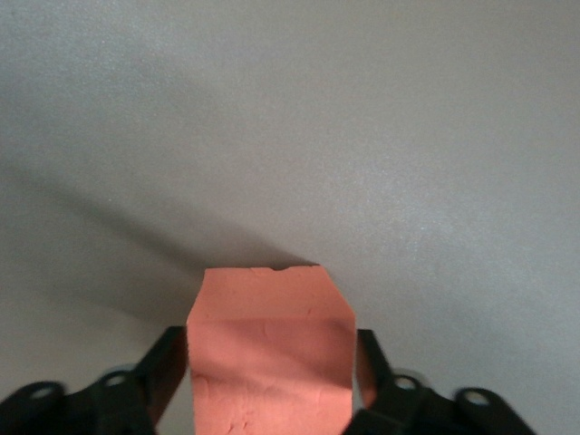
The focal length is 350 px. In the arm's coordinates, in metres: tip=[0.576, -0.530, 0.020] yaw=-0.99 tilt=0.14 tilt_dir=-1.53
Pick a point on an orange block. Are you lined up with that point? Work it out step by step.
Orange block: pixel (270, 348)
Spot straight below the gripper: (270, 354)
Offset right in the picture ≈ -0.001 m
Offset up in the picture ≈ 0.022 m
Picture right, in the arm's axes = (cos(yaw), sin(yaw)) = (cos(-0.99), sin(-0.99)) = (0.549, -0.836)
Picture up, in the arm's axes = (-sin(yaw), cos(yaw)) = (0.836, 0.549)
Move = offset right * picture right + offset up * picture up = -0.001 * (0.549, -0.836) + 0.022 * (0.836, 0.549) = (0.018, 0.013) m
Target = tip + move = (0.576, -0.530) + (0.018, 0.013) = (0.594, -0.517) m
Length of the move = sqrt(0.018^2 + 0.013^2) = 0.022 m
Lined up (within 0.02 m)? 0.022 >= 0.02, so no
